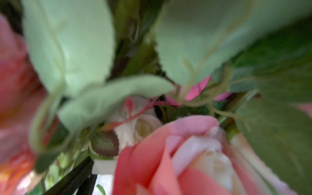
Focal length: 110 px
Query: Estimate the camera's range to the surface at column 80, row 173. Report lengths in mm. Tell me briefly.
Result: The surface at column 80, row 173 lies at roughly 72 mm from the camera.
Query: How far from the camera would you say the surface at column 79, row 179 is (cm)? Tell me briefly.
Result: The camera is separated from the surface at column 79, row 179 by 7.1 cm.
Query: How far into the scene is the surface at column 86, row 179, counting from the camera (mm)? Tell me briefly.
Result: Looking through the camera, the surface at column 86, row 179 is about 81 mm away.
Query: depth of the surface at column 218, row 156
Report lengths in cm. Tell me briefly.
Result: From the lens, the surface at column 218, row 156 is about 7.0 cm away.
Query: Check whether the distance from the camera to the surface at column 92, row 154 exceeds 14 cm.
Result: no
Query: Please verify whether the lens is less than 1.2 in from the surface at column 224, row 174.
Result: no
